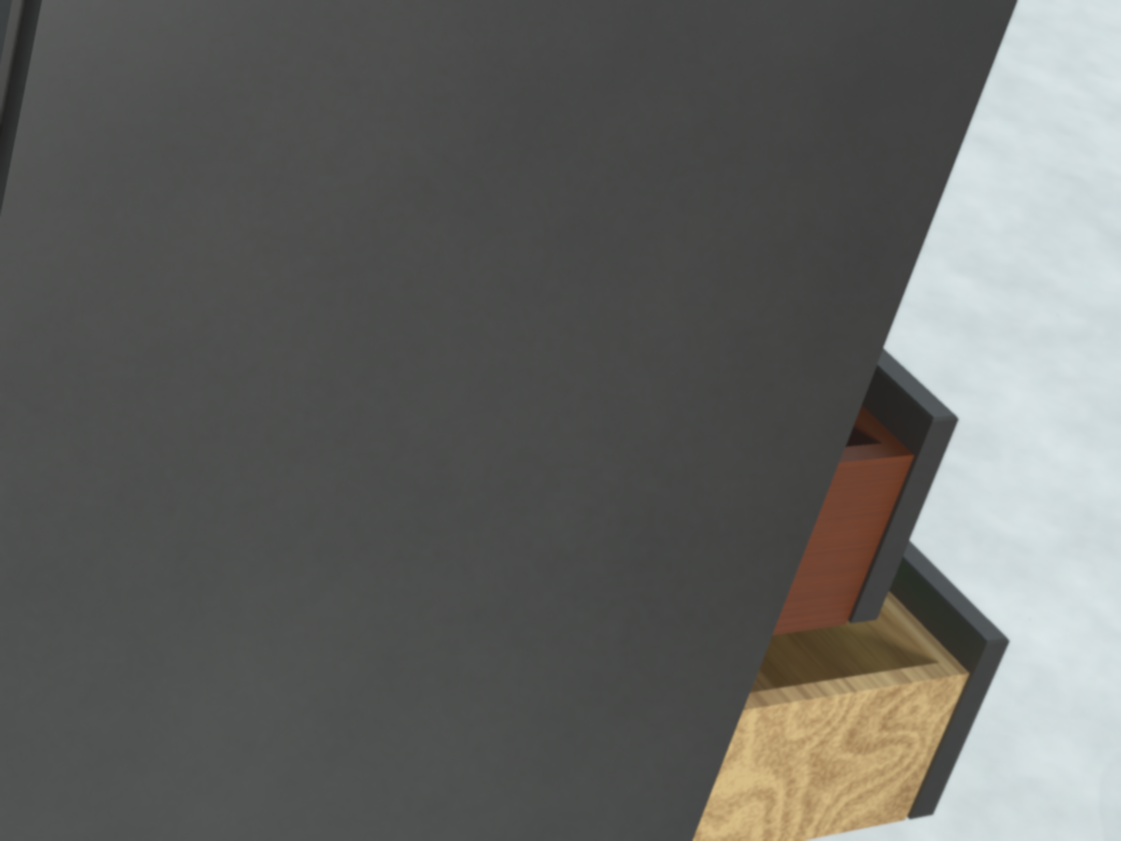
less depth (pixel (760, 85) vs pixel (787, 675)): pixel (760, 85)
lens-to-pixel (1064, 492) distance (m): 1.563
pixel (788, 684) distance from lens (m): 1.085
pixel (790, 637)/pixel (596, 713) closer to camera: pixel (596, 713)
depth at pixel (395, 58) (m): 0.675
